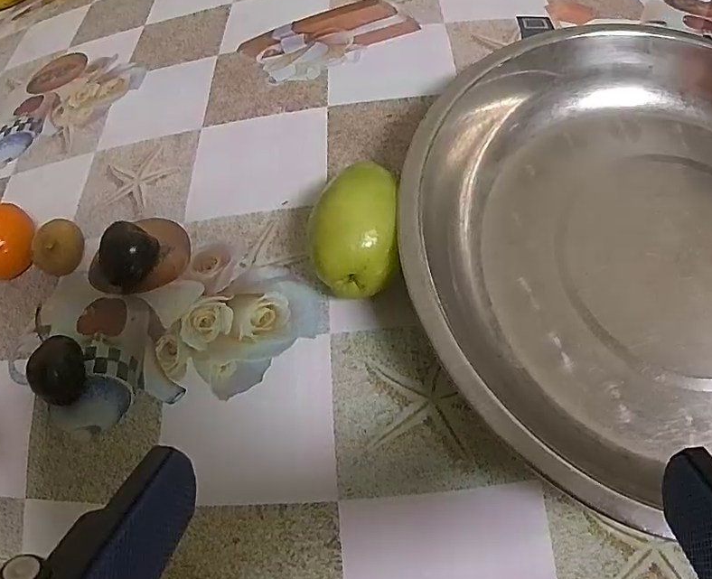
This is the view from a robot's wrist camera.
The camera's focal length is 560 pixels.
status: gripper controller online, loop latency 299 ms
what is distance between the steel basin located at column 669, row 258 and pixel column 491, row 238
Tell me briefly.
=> That's roughly 0.075 m.
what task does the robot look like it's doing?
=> Probably picking up fruit and placing it in a container
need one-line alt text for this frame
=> Gripper view of a patterned tablecloth with a green fruit, some smaller round items and a large metal basin.
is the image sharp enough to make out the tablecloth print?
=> Yes, it's a bit soft, but the printed roses and starfish are still easy to make out.
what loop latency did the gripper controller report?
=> It reported a loop latency of 299 ms.
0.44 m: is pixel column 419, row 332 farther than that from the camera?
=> no
